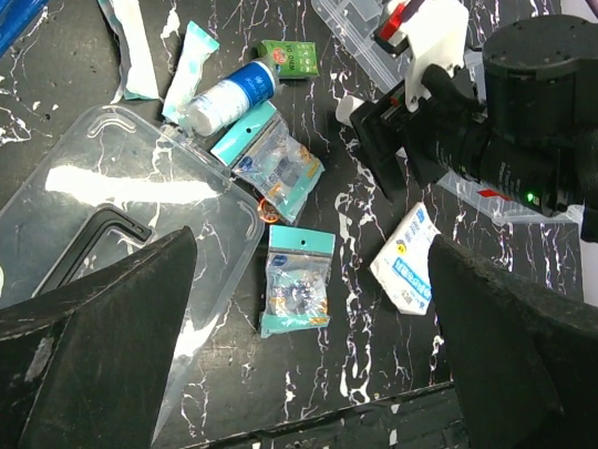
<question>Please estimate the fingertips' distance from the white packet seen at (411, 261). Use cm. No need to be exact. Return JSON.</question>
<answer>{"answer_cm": 35}</answer>
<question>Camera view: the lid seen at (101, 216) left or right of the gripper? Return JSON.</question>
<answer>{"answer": "left"}</answer>
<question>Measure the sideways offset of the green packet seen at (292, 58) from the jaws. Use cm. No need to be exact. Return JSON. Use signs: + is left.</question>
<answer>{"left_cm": 2}</answer>
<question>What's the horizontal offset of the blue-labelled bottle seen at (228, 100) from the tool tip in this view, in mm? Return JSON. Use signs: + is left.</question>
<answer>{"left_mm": 69}</answer>
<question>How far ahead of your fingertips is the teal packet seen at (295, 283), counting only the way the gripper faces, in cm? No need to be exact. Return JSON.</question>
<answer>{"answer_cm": 10}</answer>
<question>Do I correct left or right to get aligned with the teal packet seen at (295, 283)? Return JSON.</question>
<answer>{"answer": "left"}</answer>
